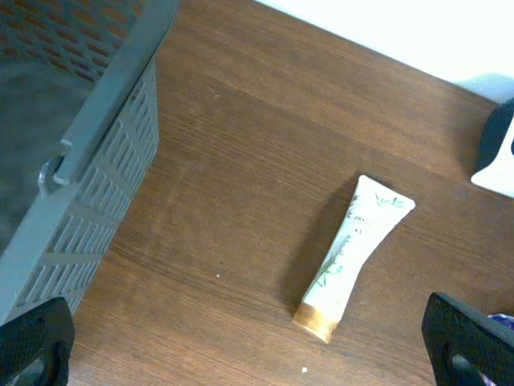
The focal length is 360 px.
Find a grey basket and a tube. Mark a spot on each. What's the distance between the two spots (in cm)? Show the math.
Grey basket: at (88, 33), depth ≈ 37.2 cm
Tube: at (379, 206), depth ≈ 45.5 cm
Gap across the image ≈ 38.5 cm
Depth gap = 45.5 - 37.2 = 8.3 cm
Straight-line distance = √(gap across the image² + depth gap²) = √(38.5² + 8.3²) = 39.4 cm
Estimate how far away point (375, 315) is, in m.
0.452
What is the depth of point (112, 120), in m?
0.206
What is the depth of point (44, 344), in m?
0.084
